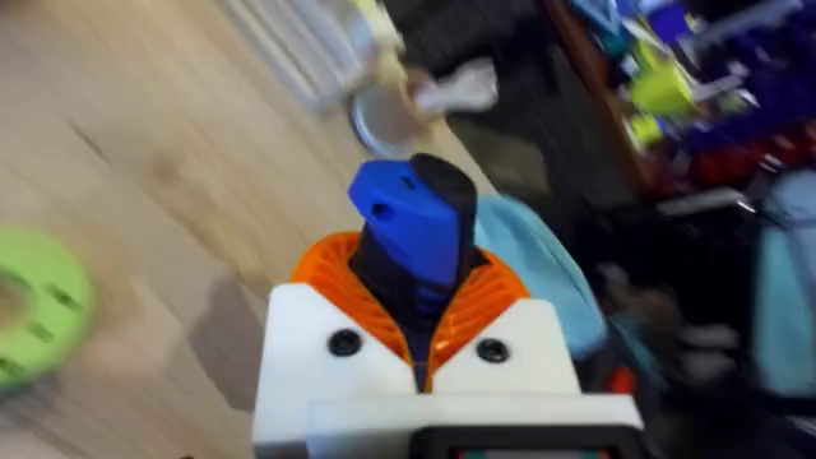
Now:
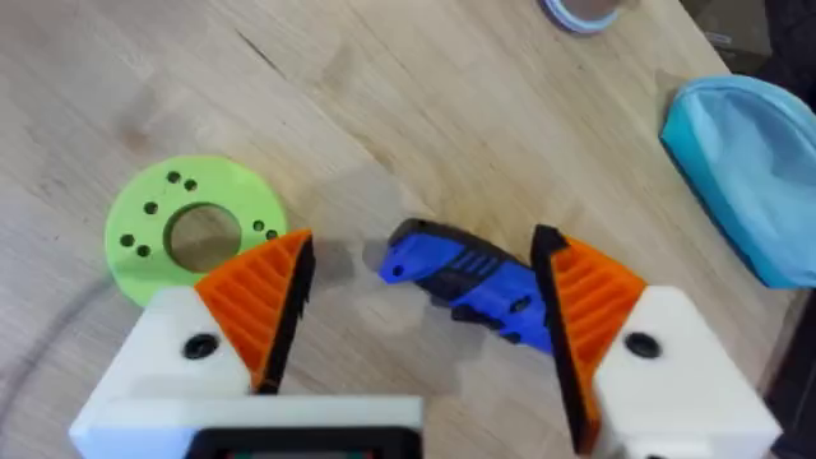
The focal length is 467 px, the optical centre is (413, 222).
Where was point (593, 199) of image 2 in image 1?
hidden
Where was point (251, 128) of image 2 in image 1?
[69, 207]
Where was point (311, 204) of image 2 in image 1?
[126, 283]
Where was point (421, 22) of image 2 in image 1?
[251, 132]
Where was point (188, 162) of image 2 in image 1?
out of view
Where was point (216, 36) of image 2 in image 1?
[43, 120]
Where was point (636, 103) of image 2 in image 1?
hidden
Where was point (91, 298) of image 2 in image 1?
out of view
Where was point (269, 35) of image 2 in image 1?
[101, 126]
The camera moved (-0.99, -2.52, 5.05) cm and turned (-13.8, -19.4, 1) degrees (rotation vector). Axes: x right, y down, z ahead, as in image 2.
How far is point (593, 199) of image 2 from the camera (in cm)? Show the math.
Match in image 1: hidden, so can't triangulate
Depth by eye ≈ 37.4 cm
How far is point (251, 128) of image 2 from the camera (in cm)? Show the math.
Match in image 1: (69, 207)
Lens distortion: small
Corrected for the turn = (69, 207) rotated by (13.8, 19.4, -1) degrees = (263, 106)
Shift in y = 106 - 128 = -22 px
Pixels from centre = 106 - 222 = -116 px
Depth = (focal length × move down - pixels from centre × move ahead) / shift = (467 × (-2.52) - (-116) × 5.05) / (-22) = (-1176.84 - (-585.8)) / (-22) = -591.04 / (-22) = 26.9 cm
